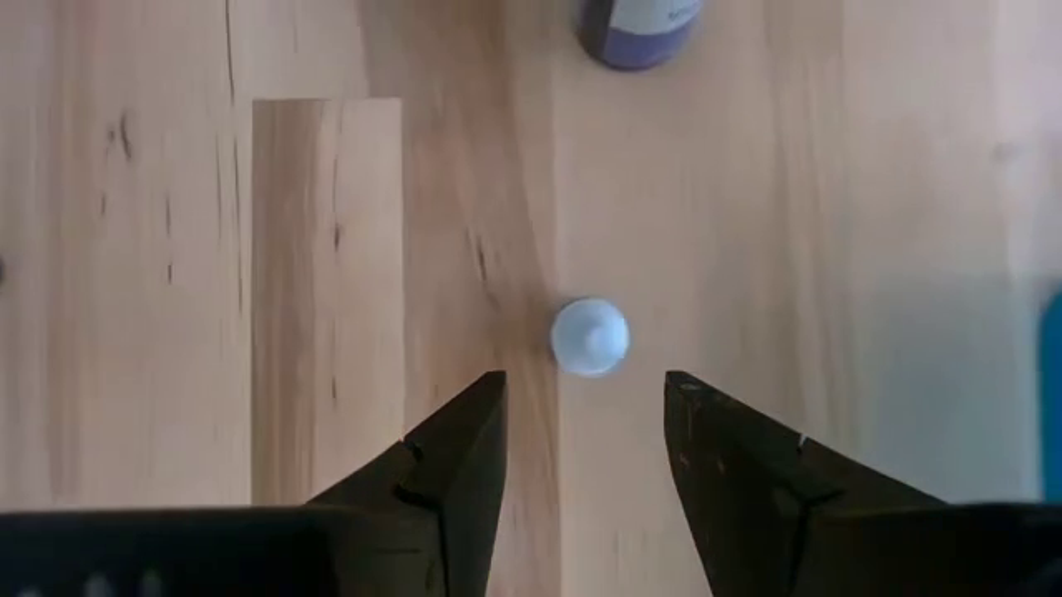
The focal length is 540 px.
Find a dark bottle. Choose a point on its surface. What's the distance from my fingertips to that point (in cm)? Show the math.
Where the fingertips would meet: at (590, 392), depth ≈ 10.9 cm
Dark bottle: at (633, 30), depth ≈ 14.0 cm
Forward = object depth − fingertip depth = 14.0 − 10.9 = 3.1 cm
Right of the fingertips ≈ 1.4 cm
Down from the fingertips ≈ -8.9 cm
Total distance = √(forward² + right² + down²) = √(3.1² + 1.4² + (-8.9)²) = 9.5 cm
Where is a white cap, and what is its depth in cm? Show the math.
Position in the image: (588, 334)
Edge pixels: (551, 338), (629, 338)
Size in the image = 629 − 551 = 78 px
True size ≈ 2.0 cm
Distance from the camera = focal length × true size ÷ size in the image = 540 × 2.0 ÷ 78 = 13.8 cm
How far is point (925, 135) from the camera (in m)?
0.163
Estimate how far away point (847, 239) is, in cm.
16.1
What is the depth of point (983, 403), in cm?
15.9
